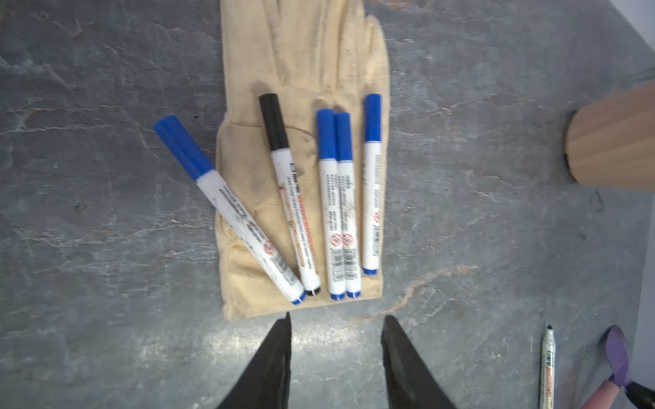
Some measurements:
Between the glove @ [301, 53] and the spot at pixel [537, 72], the object deeper in the scene is the spot at pixel [537, 72].
Between the spot at pixel [517, 15] and the spot at pixel [246, 137], the one that comes first in depth is the spot at pixel [246, 137].
The segment joining the spot at pixel [537, 72] and the glove @ [301, 53] has a length of 32 cm.
The spot at pixel [377, 176] sits 18 cm from the camera.
The spot at pixel [317, 325] is at a depth of 19 cm.
The z-distance from the camera to the spot at pixel [319, 329] is 20 cm.
The distance from the camera to the spot at pixel [367, 105] is 18 cm.
